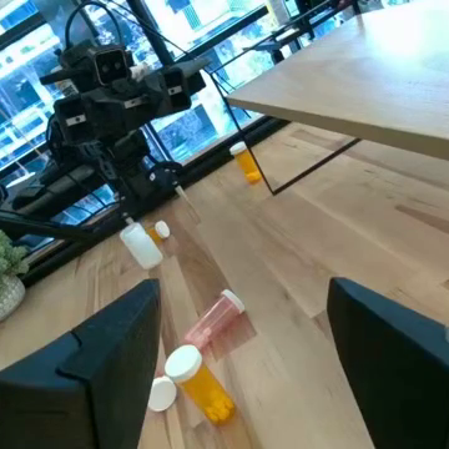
**Please report the left/right offset of the white cap at 183,362 from the gripper. Use cm. No need to be exact. Say it as you would aloud.**
three centimetres to the left

**How far does the pink bottle at 227,307 sit from the gripper fingertips in cm? No need to be exact. Say it as you would aloud.**
twenty-eight centimetres

**What vertical jog, in the end effector's frame, puts the fingertips in line with the white cap at 183,362 in cm? No need to be exact. Say it as you would aloud.**
thirteen centimetres down

**How much farther forward along the tool axis is the white bottle at 136,238 than the fingertips in cm? No need to be exact. Say it as you would aloud.**
forty centimetres

**is the white bottle at 136,238 left of the jaws
Return a boolean.**
true

